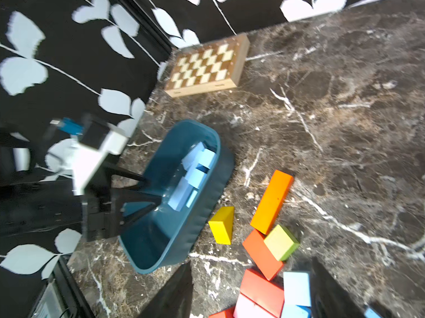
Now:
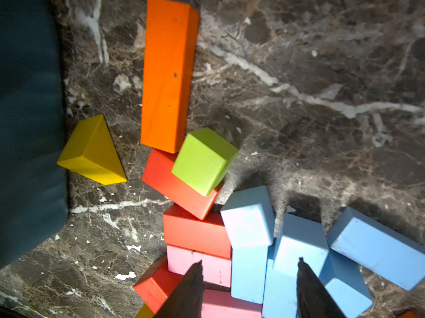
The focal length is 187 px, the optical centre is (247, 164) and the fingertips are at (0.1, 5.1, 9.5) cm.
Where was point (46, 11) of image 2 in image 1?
[233, 164]
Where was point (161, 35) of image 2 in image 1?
[277, 182]
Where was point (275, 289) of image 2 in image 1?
out of view
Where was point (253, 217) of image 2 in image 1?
[304, 289]
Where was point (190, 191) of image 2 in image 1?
[270, 256]
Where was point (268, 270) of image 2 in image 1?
out of view
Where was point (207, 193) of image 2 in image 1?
[279, 261]
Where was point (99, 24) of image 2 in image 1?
[250, 172]
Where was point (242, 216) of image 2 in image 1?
[297, 285]
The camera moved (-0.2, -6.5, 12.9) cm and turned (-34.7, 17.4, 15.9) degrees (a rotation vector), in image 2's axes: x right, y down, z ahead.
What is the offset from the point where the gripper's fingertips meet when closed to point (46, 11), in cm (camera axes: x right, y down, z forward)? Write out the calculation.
Match in image 1: (233, 164)
Lens distortion: small
Corrected for the turn = (233, 164) rotated by (34.7, -17.4, -15.9) degrees = (143, 45)
Disparity in x = 143 - 46 = 97 px
Pixels from centre = 143 - 247 = -104 px
Depth = (focal length * move right - pixels from centre * move ahead) / disparity = (187 * (-0.2) - (-104) * 12.9) / 97 = (-37.4 - (-1341.6)) / 97 = 1304.2 / 97 = 13.4 cm
Right of the camera ~ -14.4 cm
Down from the camera ~ -10.3 cm
From the fingertips = (right, down, depth) - fingertips = (-14.4, -10.3, 13.4) - (0.1, 5.1, 9.5) = (-14.5, -15.4, 3.9) cm
Would closing now pinch that exact spot? no
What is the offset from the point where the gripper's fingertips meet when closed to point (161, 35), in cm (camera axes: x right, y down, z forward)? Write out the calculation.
Match in image 1: (277, 182)
Lens distortion: small
Corrected for the turn = (277, 182) rotated by (34.7, -17.4, -15.9) degrees = (205, 58)
Disparity in x = 205 - 161 = 44 px
Pixels from centre = 205 - 247 = -42 px
Depth = (focal length * move right - pixels from centre * move ahead) / disparity = (187 * (-0.2) - (-42) * 12.9) / 44 = (-37.4 - (-541.8)) / 44 = 504.4 / 44 = 11.5 cm
Right of the camera ~ -5.3 cm
Down from the camera ~ -7.4 cm
From the fingertips = (right, down, depth) - fingertips = (-5.3, -7.4, 11.5) - (0.1, 5.1, 9.5) = (-5.4, -12.5, 2.0) cm
Would closing now pinch that exact spot? no
